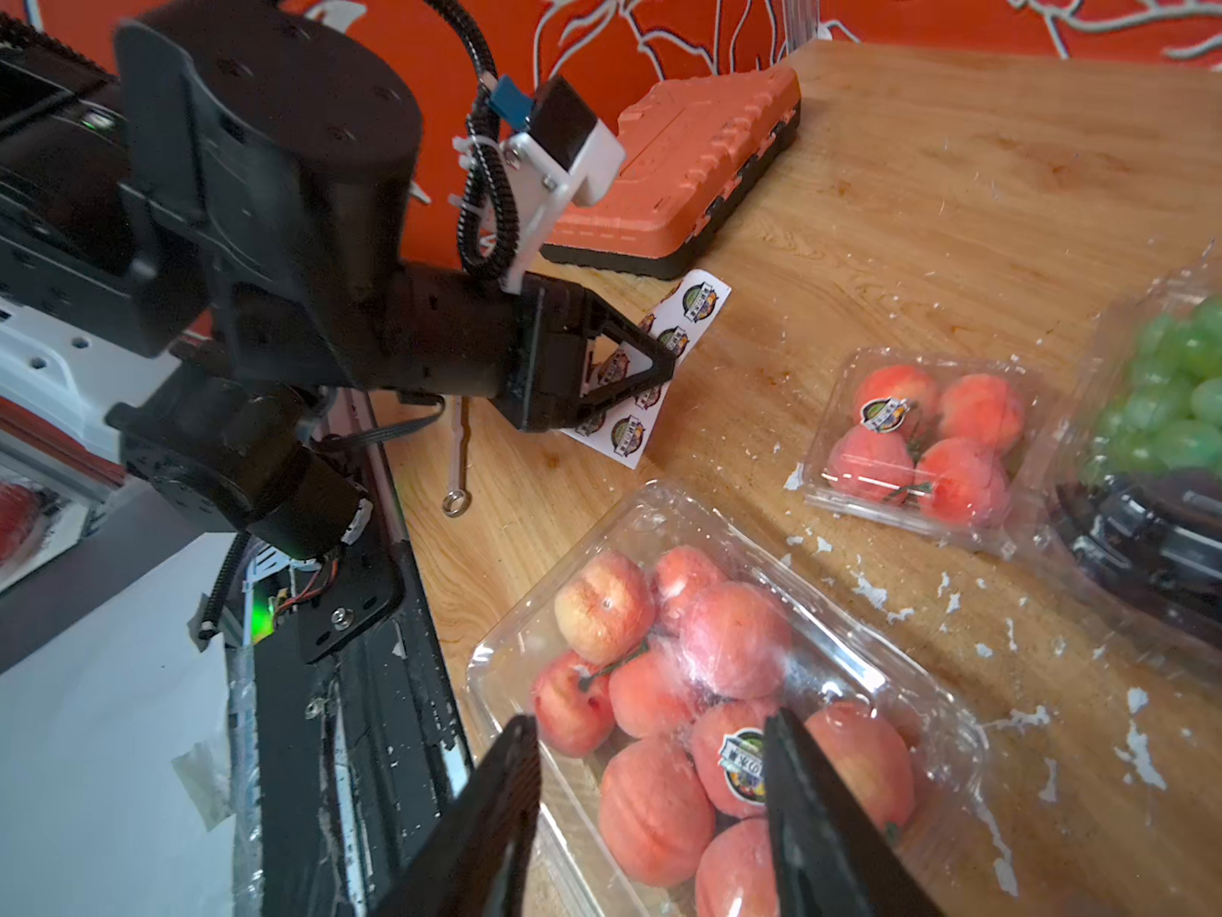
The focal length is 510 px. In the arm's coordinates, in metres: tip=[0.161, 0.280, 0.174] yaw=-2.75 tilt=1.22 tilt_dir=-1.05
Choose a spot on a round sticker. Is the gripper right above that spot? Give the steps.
Round sticker: pixel (743, 754)
Spot straight below the gripper: (761, 832)
Offset right in the picture ≈ -0.001 m
Offset up in the picture ≈ 0.019 m
Picture right, in the arm's axes = (cos(yaw), sin(yaw)) = (cos(-2.75), sin(-2.75)) = (-0.924, -0.382)
Picture up, in the arm's axes = (-sin(yaw), cos(yaw)) = (0.382, -0.924)
Move = offset right · picture right + offset up · picture up = -0.001 · (-0.924, -0.382) + 0.019 · (0.382, -0.924) = (0.008, -0.017) m
Target = tip + move = (0.161, 0.280) + (0.008, -0.017) = (0.169, 0.263) m
Distance to move = √(0.008² + (-0.017)²) = 0.019 m
Lined up (within 0.02 m)? 0.019 < 0.02, so yes
